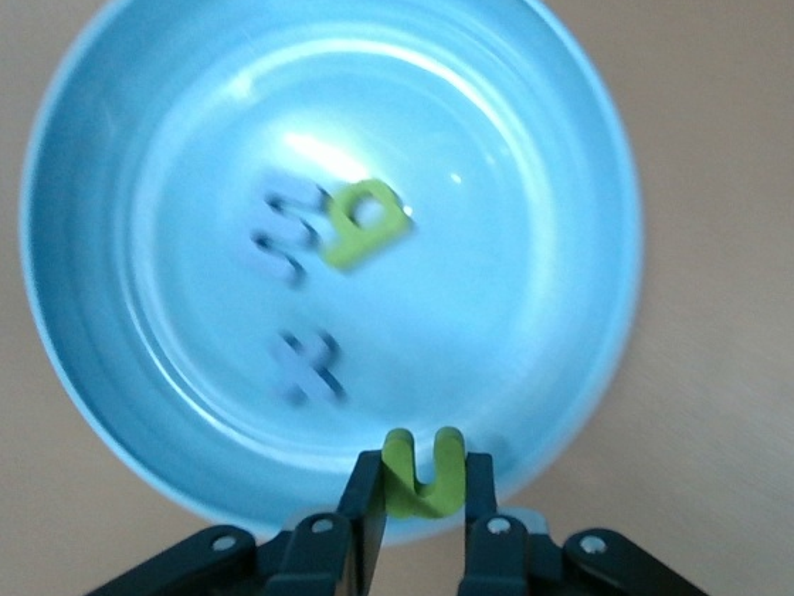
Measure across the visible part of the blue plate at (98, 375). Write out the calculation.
Physical size: about 19.9 cm
Edges: (21, 244), (642, 244)
Size in pixels = 642 - 21 = 621 px
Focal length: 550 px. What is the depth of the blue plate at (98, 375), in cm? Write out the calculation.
Distance = focal length * physical size / size in pixels = 550 * 19.9 / 621 = 17.6 cm
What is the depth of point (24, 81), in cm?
20.3
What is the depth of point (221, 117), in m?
0.195
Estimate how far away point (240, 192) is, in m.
0.197
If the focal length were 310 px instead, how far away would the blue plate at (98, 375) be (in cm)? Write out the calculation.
Distance = focal length * physical size / size in pixels = 310 * 19.9 / 621 = 9.9 cm
